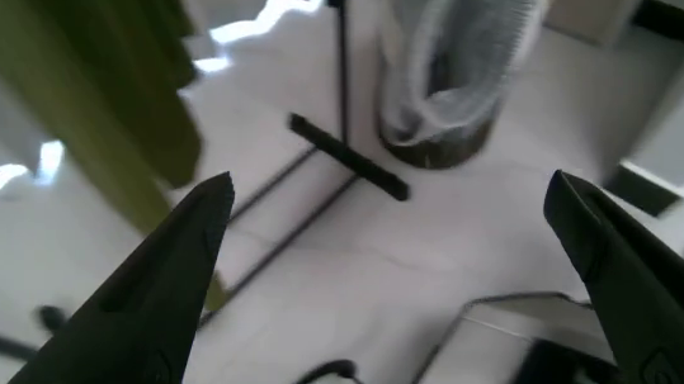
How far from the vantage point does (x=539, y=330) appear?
583 millimetres

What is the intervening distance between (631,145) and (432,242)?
648 millimetres

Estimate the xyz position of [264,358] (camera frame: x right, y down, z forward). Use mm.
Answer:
(-155, 334, 826)

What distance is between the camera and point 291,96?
1.224 m

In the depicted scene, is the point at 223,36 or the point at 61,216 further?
the point at 223,36

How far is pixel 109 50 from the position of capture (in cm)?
41.0

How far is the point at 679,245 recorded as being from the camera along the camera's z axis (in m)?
0.904

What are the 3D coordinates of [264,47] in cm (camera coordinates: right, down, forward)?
(-25.2, -47.4, 135.7)

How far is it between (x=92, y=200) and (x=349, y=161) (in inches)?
25.25

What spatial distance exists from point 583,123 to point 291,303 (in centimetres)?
94.7

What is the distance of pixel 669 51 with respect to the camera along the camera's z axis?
1.318 metres

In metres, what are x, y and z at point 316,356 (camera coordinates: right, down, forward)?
(-0.050, 0.331, 0.822)

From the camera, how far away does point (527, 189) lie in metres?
1.029

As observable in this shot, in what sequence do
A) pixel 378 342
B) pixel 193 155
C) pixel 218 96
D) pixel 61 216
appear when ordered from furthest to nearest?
pixel 218 96, pixel 61 216, pixel 378 342, pixel 193 155

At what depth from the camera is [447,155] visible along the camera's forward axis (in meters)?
0.992

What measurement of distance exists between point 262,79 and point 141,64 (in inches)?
33.38

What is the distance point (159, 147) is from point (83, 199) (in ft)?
2.147

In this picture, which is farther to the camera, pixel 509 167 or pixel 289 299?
pixel 509 167

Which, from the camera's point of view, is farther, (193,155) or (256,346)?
(256,346)

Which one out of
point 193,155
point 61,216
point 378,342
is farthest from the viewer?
point 61,216

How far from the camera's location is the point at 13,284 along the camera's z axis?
899 mm

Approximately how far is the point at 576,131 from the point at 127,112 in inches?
44.34

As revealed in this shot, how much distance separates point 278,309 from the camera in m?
0.877
